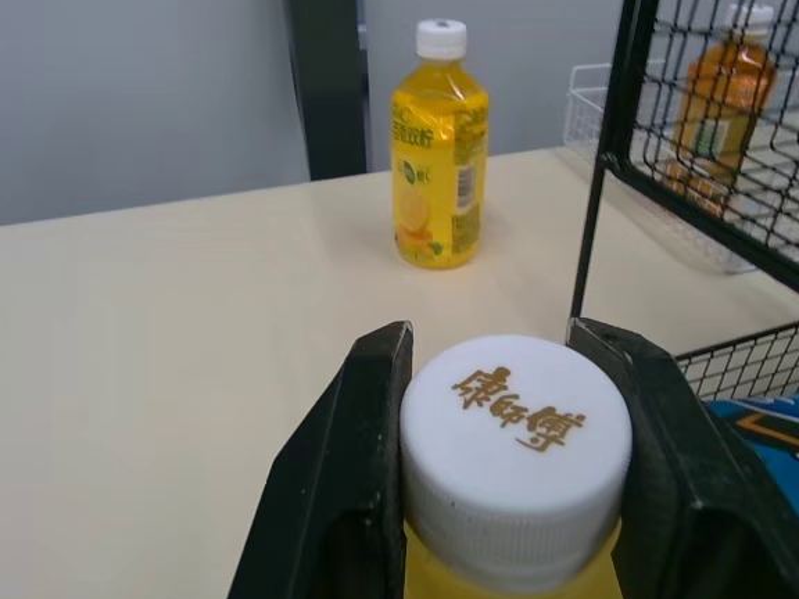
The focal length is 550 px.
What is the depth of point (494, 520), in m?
0.062
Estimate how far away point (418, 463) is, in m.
0.067
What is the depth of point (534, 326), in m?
0.341
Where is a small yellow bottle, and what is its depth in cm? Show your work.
Pixel: (439, 104)
Edges: (439, 20), (439, 266)
Size in the image = 266 - 20 = 246 px
Physical size ~ 15.9 cm
Depth = focal length * physical size / size in the image = 550 * 15.9 / 246 = 35.5 cm
